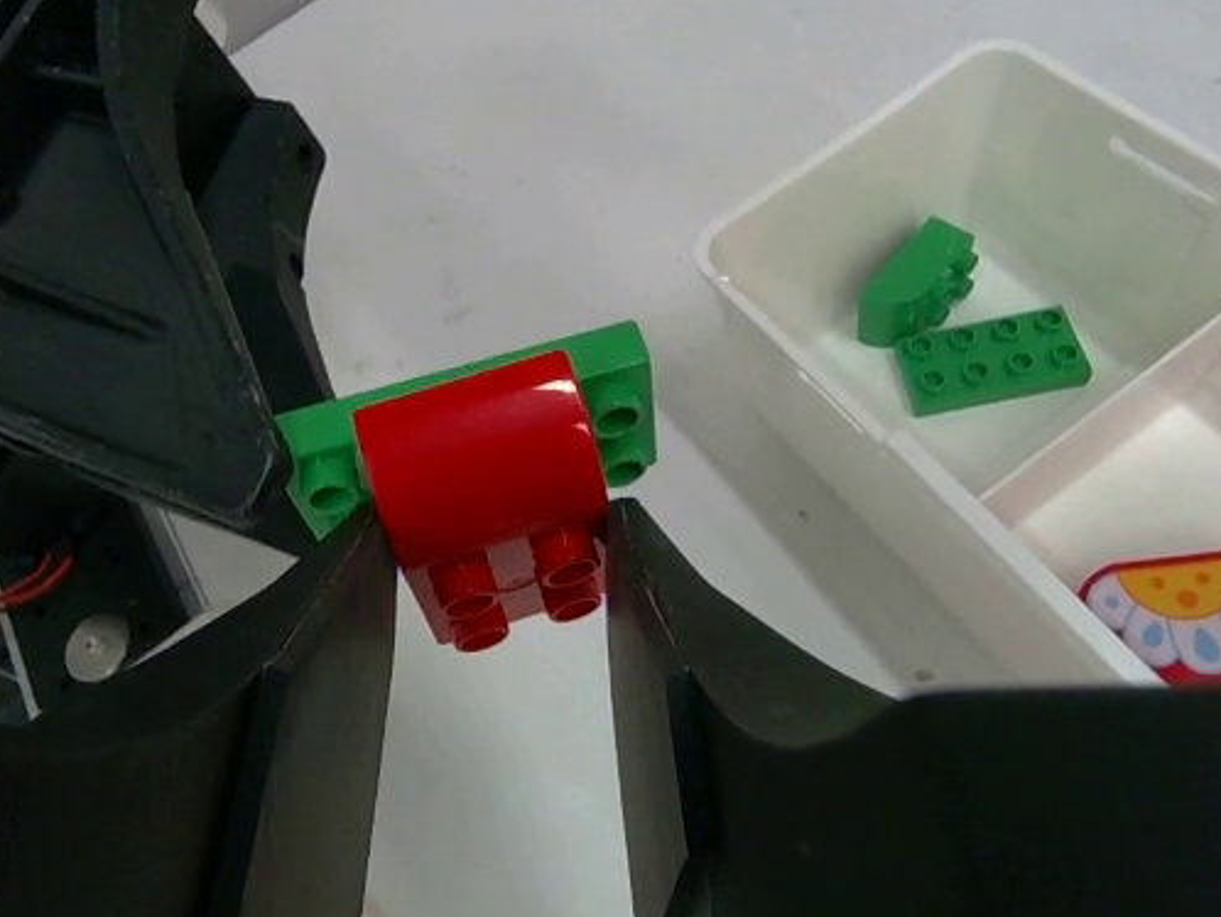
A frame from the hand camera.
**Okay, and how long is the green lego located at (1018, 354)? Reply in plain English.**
That's around 6.2cm.

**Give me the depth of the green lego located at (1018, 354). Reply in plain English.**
It's roughly 35.6cm from the lens.

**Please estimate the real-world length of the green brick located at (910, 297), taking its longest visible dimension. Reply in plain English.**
It's about 5.5cm long.

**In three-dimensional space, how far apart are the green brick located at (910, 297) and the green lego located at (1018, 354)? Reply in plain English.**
Just about 4.5cm.

